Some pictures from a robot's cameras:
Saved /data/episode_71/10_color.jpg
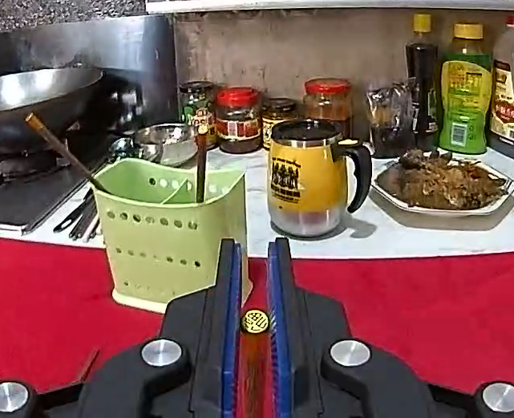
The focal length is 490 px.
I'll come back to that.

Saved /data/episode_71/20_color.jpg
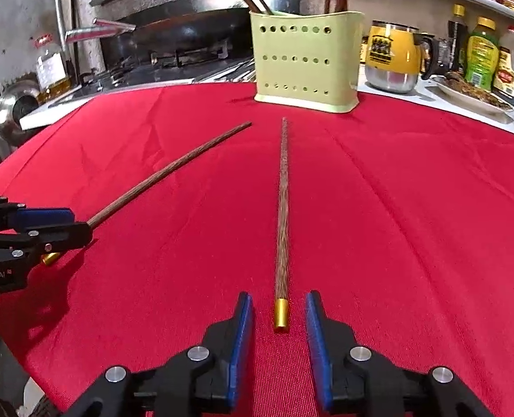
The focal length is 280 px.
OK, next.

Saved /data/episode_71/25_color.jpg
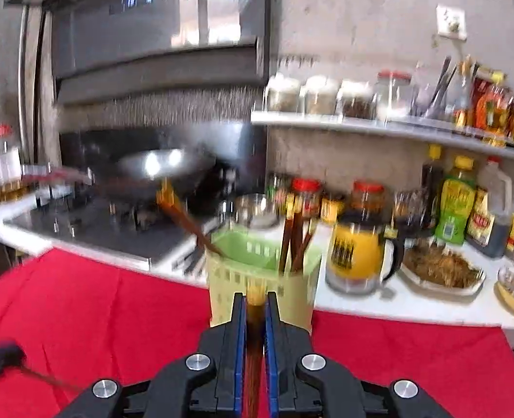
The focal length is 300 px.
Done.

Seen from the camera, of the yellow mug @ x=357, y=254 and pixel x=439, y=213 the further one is pixel x=439, y=213.
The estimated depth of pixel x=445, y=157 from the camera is 68.0 cm.
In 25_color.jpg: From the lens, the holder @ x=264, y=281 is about 33.7 cm away.
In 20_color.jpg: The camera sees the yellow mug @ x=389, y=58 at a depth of 38.0 cm.
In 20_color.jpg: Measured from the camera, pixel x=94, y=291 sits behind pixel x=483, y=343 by 5.0 cm.
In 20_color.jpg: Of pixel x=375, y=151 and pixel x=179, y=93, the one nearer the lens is pixel x=375, y=151.
